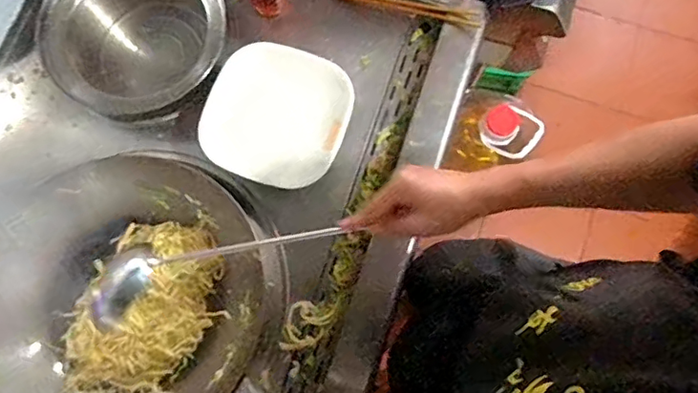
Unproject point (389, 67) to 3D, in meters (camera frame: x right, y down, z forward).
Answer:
(0.075, -0.240, 1.009)

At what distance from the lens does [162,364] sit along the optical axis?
0.799 meters

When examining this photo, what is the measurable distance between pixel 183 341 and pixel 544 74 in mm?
1438

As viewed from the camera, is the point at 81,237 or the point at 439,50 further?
the point at 439,50

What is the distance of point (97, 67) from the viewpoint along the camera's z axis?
108.1 cm

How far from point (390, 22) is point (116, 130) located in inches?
21.85

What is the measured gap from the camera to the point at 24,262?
0.810 metres

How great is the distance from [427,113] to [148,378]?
583mm

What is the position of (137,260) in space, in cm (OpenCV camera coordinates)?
(-25.2, 7.6, 67.0)

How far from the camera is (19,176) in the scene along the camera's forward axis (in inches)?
40.41

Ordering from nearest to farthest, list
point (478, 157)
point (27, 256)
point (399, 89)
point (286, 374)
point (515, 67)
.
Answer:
point (27, 256) → point (286, 374) → point (399, 89) → point (515, 67) → point (478, 157)

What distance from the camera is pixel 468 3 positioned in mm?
977

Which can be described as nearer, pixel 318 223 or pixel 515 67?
pixel 318 223

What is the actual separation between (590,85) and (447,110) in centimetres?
108.3

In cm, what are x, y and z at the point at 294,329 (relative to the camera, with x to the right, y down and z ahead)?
(-8.8, 21.7, 91.9)

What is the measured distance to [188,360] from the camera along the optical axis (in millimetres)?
814

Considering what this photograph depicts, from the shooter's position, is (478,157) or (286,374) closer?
(286,374)

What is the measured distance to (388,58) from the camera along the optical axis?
3.322 ft

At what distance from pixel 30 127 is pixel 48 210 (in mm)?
279

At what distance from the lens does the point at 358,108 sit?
100.5 cm

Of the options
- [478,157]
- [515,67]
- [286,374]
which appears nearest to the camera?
[286,374]

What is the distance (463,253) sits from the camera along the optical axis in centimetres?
85.1

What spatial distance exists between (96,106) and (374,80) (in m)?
0.497
